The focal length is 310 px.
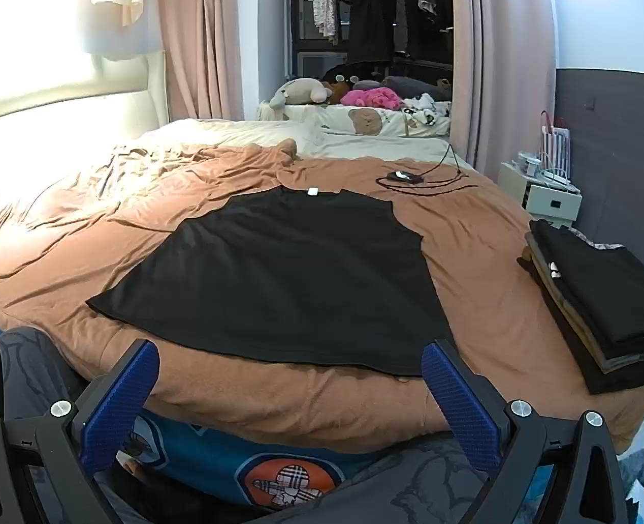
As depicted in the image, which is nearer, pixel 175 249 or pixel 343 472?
pixel 343 472

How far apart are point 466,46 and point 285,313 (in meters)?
1.845

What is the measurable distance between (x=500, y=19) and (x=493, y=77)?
424 mm

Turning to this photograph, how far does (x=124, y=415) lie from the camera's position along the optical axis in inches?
3.07

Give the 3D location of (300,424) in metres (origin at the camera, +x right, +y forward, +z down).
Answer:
(-0.018, 0.300, 0.163)

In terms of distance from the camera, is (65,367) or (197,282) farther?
(197,282)

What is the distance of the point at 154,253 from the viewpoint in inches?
20.13

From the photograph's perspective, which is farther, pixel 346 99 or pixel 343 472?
pixel 346 99

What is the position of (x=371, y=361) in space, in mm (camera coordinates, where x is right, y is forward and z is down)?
(56, 344, 109)

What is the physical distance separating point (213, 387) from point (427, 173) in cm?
90.4

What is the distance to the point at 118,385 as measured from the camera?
0.254ft

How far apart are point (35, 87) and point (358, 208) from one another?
1.262 m

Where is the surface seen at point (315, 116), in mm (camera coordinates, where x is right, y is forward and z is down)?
(-27, 1797, -856)

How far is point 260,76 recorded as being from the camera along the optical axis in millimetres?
1705

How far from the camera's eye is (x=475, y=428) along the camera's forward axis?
0.077m

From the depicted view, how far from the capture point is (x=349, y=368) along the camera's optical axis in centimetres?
34.4

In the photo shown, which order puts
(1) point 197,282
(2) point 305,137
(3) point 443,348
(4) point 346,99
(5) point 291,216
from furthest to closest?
(4) point 346,99
(2) point 305,137
(5) point 291,216
(1) point 197,282
(3) point 443,348

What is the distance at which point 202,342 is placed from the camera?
35.8 cm

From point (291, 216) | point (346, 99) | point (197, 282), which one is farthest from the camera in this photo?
point (346, 99)

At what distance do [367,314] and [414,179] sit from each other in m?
0.599

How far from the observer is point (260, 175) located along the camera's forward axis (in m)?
0.894

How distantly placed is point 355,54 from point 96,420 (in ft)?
7.584

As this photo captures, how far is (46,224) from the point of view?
2.023ft
